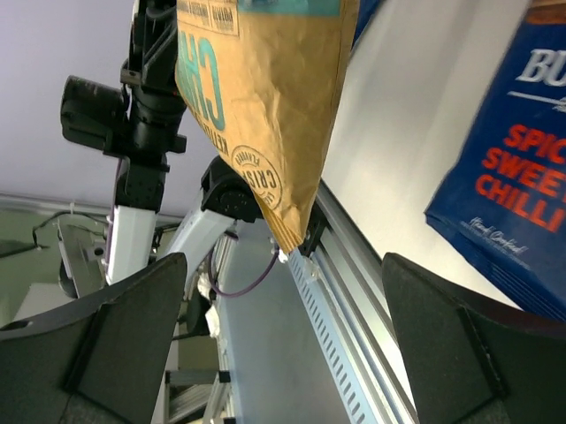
What's the straight distance from the spot at pixel 97,180 over to the spot at pixel 252,275?
1: 15.8 in
2: 8.5 in
1

What's the camera's distance to the spot at pixel 345,120?
1: 46.0 in
2: 17.8 in
3: 28.6 in
2

how about the spot at pixel 321,216, is it farther than 10 in from the camera
1: Yes
2: No
1

